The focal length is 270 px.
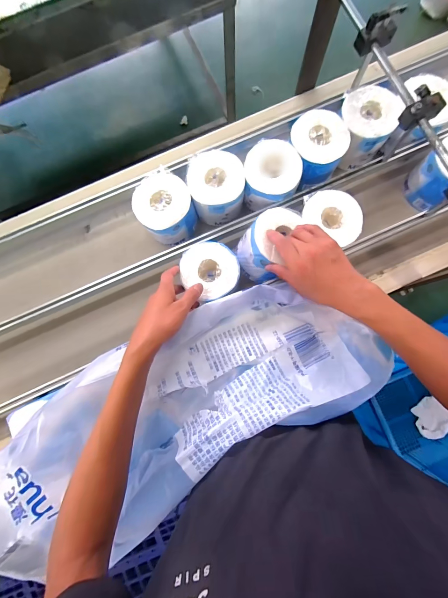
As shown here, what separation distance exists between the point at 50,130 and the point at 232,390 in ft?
6.86

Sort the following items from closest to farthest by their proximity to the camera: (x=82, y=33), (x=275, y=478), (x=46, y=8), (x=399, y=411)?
(x=275, y=478) → (x=46, y=8) → (x=82, y=33) → (x=399, y=411)

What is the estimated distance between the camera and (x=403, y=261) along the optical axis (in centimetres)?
59.8

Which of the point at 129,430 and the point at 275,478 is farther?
the point at 129,430

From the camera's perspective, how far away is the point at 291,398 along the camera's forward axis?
38.6 centimetres

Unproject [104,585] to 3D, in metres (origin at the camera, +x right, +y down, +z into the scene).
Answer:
(-0.114, 0.274, 0.254)

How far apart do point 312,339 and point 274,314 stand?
3.00 inches

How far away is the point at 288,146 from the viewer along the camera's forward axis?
1.706ft

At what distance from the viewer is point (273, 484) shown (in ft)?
0.90

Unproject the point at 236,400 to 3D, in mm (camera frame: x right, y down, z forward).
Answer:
(19, 154, 401)

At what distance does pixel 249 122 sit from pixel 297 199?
10.69 inches

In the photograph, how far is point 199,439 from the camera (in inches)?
14.56

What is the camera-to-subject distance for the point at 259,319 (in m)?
0.46

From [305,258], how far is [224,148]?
37.7 centimetres

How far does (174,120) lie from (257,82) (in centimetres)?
84.3

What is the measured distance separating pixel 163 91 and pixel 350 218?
80.68 inches

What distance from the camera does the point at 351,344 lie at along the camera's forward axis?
0.43 metres

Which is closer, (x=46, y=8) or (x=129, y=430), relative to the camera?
(x=129, y=430)

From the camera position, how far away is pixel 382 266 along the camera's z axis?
0.59m

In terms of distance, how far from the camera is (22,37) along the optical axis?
800 millimetres

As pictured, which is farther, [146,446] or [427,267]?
[427,267]

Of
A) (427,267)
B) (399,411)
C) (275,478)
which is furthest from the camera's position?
(399,411)

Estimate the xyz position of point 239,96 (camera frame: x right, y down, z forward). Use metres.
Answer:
(0.104, -1.387, 1.814)
